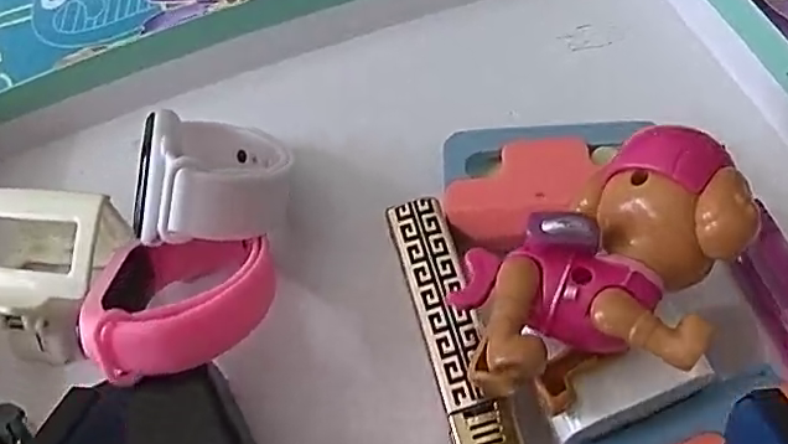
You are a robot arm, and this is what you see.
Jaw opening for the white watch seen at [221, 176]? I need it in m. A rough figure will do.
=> 0.04m
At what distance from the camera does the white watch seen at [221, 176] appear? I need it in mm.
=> 198mm
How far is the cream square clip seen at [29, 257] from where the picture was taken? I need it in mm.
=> 216mm
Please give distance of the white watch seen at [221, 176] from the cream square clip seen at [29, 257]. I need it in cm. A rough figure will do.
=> 8cm
